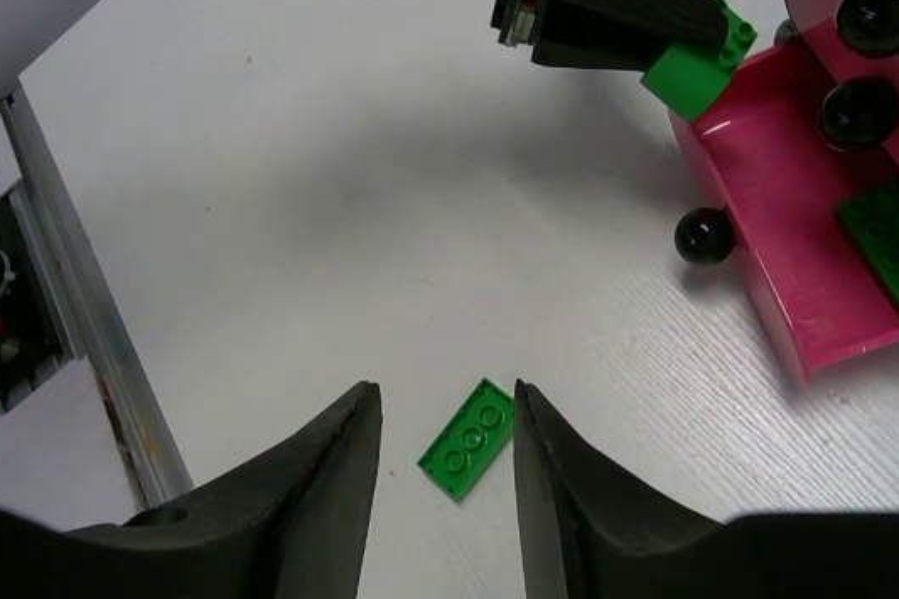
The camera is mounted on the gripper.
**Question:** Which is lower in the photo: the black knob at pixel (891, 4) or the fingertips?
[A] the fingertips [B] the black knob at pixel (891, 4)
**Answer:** A

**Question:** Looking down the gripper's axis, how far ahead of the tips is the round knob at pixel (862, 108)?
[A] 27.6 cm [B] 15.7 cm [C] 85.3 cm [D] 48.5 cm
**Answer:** B

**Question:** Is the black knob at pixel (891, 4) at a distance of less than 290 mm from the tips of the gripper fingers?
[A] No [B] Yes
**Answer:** B

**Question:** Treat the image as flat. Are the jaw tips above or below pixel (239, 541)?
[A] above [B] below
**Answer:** A

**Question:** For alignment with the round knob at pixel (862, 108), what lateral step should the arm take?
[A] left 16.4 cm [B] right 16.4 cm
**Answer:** B

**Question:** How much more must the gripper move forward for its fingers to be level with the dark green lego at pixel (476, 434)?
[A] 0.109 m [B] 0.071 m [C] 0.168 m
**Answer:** A

